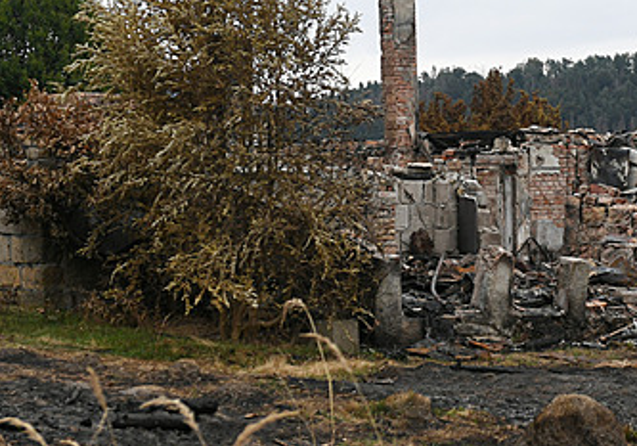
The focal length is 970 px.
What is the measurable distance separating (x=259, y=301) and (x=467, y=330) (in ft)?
9.01

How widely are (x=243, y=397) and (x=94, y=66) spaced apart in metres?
5.93

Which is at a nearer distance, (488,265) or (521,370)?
(521,370)

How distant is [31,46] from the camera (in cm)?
2889

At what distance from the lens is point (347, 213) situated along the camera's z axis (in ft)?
37.7

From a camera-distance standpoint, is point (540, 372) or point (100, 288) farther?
point (100, 288)

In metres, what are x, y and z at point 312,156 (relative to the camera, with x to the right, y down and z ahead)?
(-0.07, -0.80, 11.50)

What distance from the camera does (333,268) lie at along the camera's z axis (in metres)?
11.3

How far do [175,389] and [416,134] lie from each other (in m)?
12.6

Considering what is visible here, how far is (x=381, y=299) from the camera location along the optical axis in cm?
1188

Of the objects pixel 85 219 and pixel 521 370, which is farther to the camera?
pixel 85 219

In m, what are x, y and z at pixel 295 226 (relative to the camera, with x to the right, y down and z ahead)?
(-0.26, 0.04, 11.23)

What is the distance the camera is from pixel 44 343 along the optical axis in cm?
1068

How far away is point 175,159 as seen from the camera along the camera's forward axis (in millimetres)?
10950

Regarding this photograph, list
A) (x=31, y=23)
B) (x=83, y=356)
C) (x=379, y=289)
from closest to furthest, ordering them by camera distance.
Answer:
(x=83, y=356) → (x=379, y=289) → (x=31, y=23)

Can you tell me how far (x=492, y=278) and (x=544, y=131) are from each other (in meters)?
7.92

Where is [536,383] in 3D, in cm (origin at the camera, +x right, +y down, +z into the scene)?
(202, 149, 915)

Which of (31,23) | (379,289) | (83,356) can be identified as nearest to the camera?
(83,356)

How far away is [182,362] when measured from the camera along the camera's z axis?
32.5 feet

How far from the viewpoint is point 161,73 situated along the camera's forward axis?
1101cm

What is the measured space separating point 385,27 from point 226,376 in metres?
12.2

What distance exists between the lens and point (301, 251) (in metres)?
11.2

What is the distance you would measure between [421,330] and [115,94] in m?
4.93
